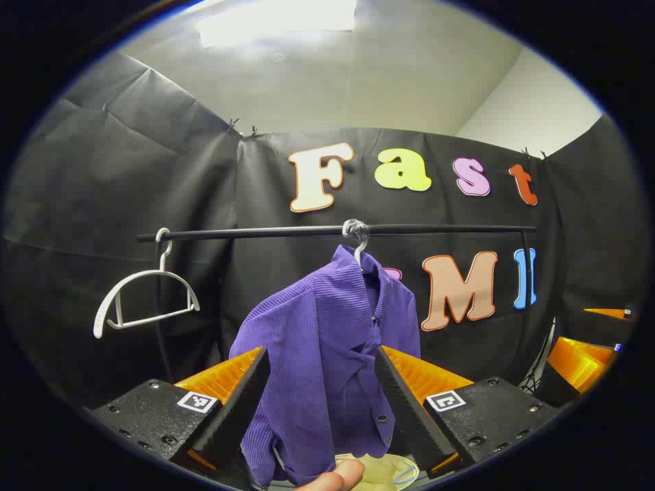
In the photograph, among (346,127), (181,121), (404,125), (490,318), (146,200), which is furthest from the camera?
(404,125)

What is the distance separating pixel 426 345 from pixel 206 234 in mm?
735

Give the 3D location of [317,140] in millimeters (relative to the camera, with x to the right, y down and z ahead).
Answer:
(-39, -505, 820)

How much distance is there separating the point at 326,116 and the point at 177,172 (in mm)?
1728

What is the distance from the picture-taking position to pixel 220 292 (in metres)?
0.66

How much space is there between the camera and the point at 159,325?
0.927 ft

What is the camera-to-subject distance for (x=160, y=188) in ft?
1.45

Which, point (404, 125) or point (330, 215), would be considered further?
point (404, 125)

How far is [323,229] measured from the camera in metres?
0.34

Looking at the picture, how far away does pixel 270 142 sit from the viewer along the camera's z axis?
84.8 centimetres

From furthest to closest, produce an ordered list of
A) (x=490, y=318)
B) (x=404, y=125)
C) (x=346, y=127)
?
(x=404, y=125), (x=346, y=127), (x=490, y=318)

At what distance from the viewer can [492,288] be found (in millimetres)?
619

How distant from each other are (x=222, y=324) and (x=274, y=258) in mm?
324

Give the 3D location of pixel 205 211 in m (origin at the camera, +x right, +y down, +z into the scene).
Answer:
(-0.385, -0.124, 0.608)

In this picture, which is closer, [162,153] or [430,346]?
[162,153]

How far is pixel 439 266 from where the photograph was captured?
24.91 inches

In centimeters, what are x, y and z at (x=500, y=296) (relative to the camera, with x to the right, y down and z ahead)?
(65.8, 21.3, 61.1)

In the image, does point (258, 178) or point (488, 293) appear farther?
point (258, 178)

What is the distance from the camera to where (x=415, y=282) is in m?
0.65

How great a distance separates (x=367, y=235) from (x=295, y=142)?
70.8 cm

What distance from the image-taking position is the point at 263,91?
1.38 metres

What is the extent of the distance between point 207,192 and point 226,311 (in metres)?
0.46

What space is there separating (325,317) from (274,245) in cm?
56.9
